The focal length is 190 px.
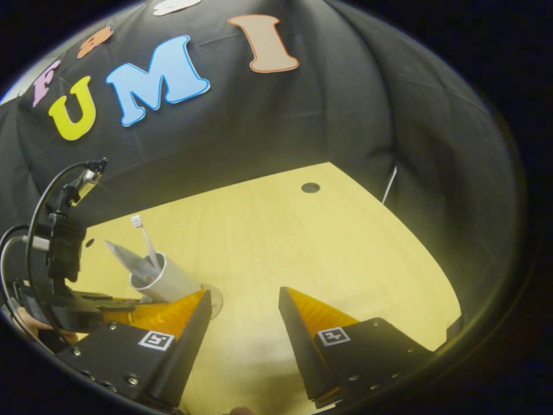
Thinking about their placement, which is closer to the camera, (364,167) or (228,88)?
(228,88)

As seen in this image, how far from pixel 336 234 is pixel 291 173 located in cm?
32.6

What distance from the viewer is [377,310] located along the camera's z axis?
22.0cm

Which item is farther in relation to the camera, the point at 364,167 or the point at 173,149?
the point at 364,167

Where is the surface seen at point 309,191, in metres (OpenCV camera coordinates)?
(0.094, -0.052, 0.521)

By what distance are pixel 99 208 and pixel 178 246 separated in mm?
606

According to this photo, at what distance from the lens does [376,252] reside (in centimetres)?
31.5

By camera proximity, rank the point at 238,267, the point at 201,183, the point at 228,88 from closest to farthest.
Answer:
the point at 238,267, the point at 228,88, the point at 201,183

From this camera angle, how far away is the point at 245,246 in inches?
15.22

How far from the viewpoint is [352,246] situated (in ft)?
1.114

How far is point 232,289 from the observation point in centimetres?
29.9

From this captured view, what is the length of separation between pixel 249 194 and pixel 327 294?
39.8 centimetres

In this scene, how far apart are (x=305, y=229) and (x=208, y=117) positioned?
45.5cm

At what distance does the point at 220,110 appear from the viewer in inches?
18.49

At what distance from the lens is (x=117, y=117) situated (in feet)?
1.314

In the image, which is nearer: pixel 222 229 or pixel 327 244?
pixel 327 244

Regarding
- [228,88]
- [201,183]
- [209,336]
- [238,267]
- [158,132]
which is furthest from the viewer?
[201,183]

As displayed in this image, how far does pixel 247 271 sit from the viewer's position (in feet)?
1.085

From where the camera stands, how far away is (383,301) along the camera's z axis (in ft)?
0.757

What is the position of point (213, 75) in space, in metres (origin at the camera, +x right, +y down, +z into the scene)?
(-0.154, -0.444, 0.390)

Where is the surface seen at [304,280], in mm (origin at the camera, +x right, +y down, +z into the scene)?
(53, 143, 299)

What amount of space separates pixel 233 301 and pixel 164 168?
551mm

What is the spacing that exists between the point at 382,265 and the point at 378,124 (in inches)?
20.48
